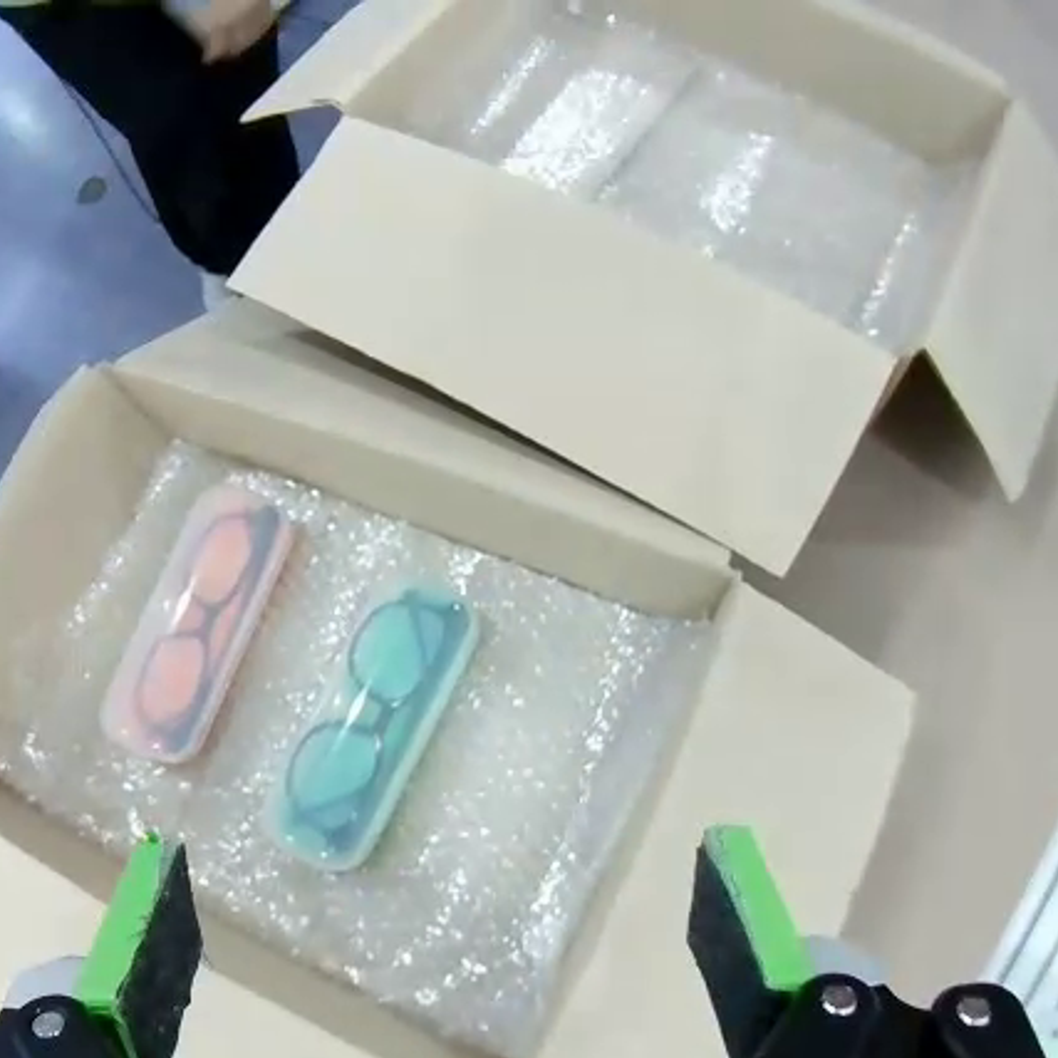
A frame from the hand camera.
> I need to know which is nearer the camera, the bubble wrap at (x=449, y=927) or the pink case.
In this photo, of the bubble wrap at (x=449, y=927) and the pink case, the one closer to the camera is the bubble wrap.
